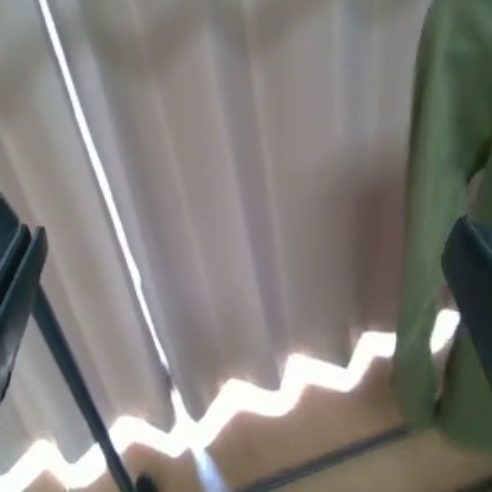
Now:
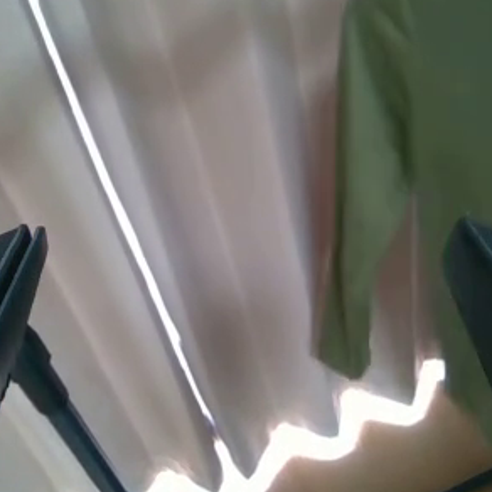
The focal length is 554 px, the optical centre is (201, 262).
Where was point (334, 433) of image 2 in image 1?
[276, 388]
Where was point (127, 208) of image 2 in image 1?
[101, 158]
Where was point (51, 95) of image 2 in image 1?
[44, 55]
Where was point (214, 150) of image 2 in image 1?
[175, 116]
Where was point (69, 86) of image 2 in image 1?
[60, 51]
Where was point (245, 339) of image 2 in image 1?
[197, 288]
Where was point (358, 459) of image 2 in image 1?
[297, 416]
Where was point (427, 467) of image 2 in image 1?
[358, 427]
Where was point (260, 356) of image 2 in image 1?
[210, 306]
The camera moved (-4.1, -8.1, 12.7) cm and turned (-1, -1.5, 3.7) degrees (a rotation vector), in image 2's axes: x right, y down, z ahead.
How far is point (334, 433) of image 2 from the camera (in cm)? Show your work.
Match in image 1: (276, 388)
Lens distortion: small
Corrected for the turn = (276, 388) rotated by (1, 1.5, -3.7) degrees = (298, 373)
Parallax in y = 373 - 433 = -60 px
Pixels from centre = 373 - 262 = 111 px
Depth = (focal length · move down - pixels from centre · move ahead) / parallax = (554 · (-8.1) - 111 · 12.7) / (-60) = (-4487.4 - 1409.7) / (-60) = -5897.1 / (-60) = 98.3 cm
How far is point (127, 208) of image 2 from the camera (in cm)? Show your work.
Match in image 1: (101, 158)
Lens distortion: small
Corrected for the turn = (101, 158) rotated by (1, 1.5, -3.7) degrees = (109, 155)
Parallax in y = 155 - 208 = -53 px
Pixels from centre = 155 - 262 = -107 px
Depth = (focal length · move down - pixels from centre · move ahead) / parallax = (554 · (-8.1) - (-107) · 12.7) / (-53) = (-4487.4 - (-1358.9)) / (-53) = -3128.5 / (-53) = 59.0 cm
